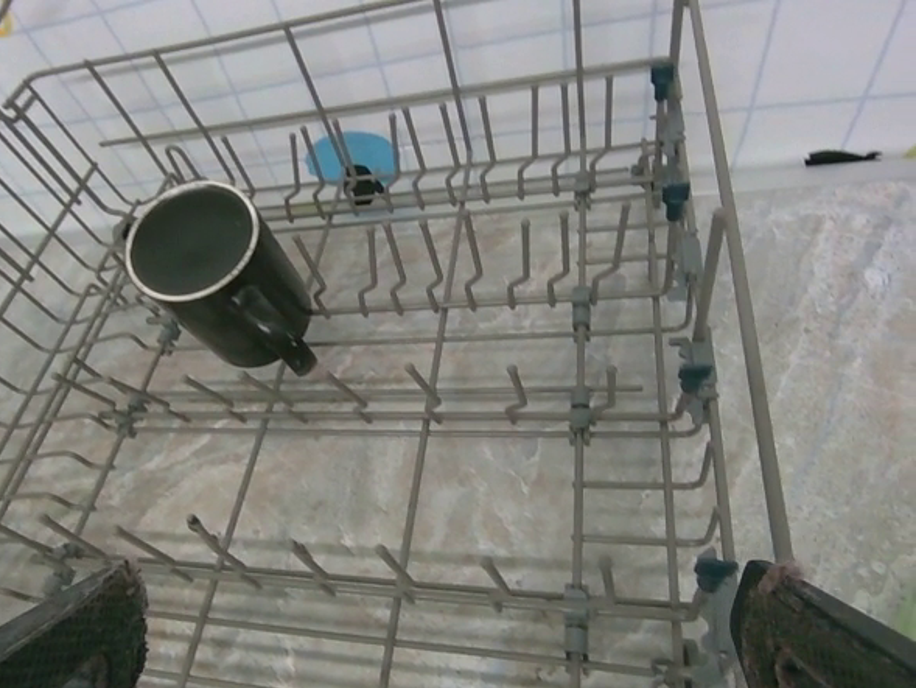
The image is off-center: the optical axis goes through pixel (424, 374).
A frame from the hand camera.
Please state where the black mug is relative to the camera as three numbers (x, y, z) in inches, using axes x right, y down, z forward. -4.9, -2.7, 13.5
